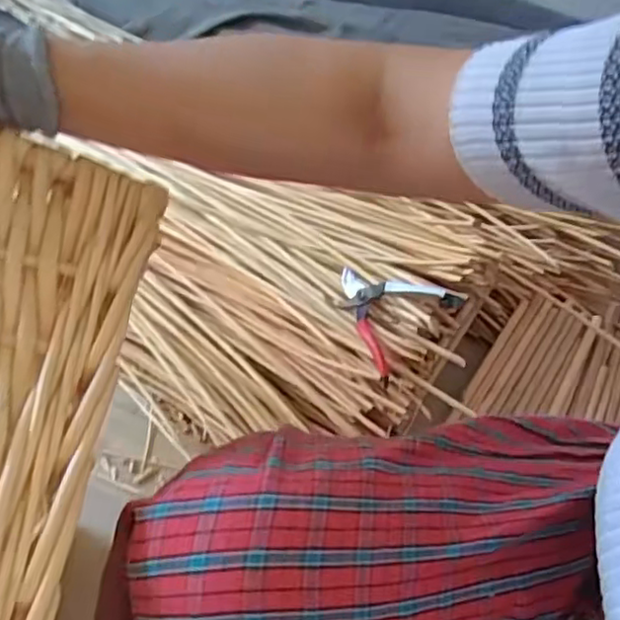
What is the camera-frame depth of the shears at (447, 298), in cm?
92.5
